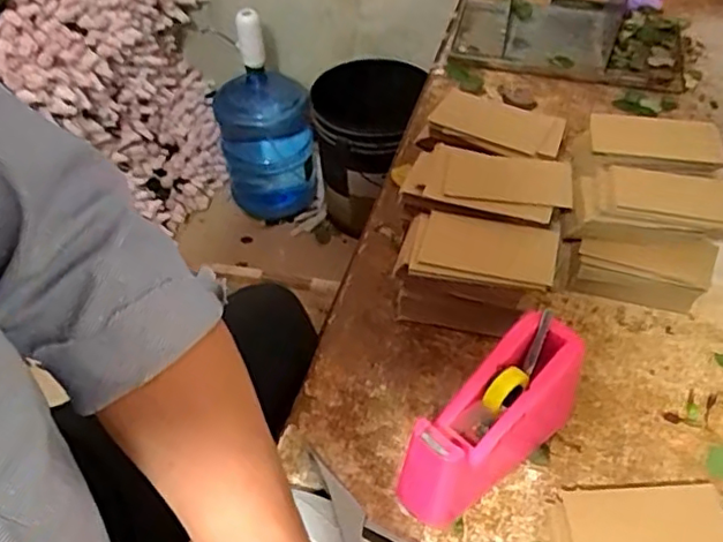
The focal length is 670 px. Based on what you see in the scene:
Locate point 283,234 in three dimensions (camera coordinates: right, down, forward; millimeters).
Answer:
(-234, -107, 2034)

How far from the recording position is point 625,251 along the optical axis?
0.744 m

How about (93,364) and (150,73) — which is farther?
(150,73)

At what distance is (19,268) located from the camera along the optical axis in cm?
31.1

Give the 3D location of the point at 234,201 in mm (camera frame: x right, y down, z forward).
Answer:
(-378, -207, 2043)

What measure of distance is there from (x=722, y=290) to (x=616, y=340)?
0.155m

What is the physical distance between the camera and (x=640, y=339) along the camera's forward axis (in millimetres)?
741

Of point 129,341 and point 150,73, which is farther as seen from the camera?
point 150,73

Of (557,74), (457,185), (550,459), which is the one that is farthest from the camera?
(557,74)

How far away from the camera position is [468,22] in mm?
1225

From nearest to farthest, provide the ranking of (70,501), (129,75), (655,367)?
(70,501) < (655,367) < (129,75)

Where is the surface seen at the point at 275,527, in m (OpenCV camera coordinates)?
(-0.044, 0.130, 0.340)

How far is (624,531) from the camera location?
22.64 inches

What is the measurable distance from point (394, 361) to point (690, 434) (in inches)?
12.12

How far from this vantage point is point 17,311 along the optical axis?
1.065 ft

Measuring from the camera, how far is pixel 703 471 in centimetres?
62.7

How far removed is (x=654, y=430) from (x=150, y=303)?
1.746 feet

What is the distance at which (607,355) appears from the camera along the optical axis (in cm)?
73.2

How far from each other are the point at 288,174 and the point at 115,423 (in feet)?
5.423

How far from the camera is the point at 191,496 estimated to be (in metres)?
0.340

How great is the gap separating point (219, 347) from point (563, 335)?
354mm

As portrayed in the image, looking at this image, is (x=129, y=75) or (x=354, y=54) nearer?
(x=129, y=75)

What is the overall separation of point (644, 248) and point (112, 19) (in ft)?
4.315
